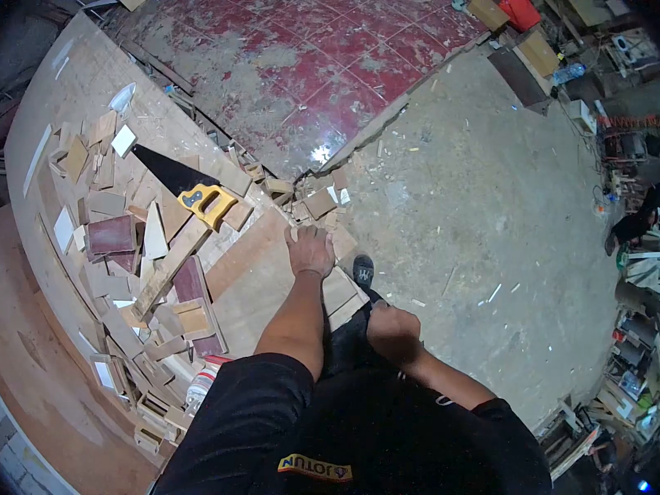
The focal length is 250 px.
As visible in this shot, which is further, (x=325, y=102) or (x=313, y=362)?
(x=325, y=102)

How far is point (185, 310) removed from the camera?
568 millimetres

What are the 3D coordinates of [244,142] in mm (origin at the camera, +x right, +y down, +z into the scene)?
(-431, -536, 1162)

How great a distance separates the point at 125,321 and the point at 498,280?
2030mm

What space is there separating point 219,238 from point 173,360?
448mm

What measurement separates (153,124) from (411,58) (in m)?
1.259

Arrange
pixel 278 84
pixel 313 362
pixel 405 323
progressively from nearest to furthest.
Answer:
1. pixel 313 362
2. pixel 405 323
3. pixel 278 84

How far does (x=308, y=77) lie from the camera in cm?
108.3

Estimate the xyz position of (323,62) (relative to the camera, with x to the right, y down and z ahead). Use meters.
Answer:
(-0.031, -0.959, 1.057)

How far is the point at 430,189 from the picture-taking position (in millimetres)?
1319

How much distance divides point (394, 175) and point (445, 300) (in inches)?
32.25

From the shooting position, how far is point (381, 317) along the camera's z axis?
0.426 m

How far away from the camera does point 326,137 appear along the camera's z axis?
1143 mm

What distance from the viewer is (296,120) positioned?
44.51 inches

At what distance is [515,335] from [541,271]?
1.793ft

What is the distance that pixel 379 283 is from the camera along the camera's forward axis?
140.4 centimetres

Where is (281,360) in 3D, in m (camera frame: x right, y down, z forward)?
(-0.055, 0.126, 0.262)

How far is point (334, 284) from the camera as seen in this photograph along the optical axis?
2.040 ft

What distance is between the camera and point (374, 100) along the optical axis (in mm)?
1100

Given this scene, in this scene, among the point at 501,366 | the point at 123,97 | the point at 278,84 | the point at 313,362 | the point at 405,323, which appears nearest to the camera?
the point at 313,362

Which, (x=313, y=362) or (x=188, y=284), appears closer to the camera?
(x=313, y=362)

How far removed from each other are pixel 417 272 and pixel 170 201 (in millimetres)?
1264

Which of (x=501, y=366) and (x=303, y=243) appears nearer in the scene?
(x=303, y=243)
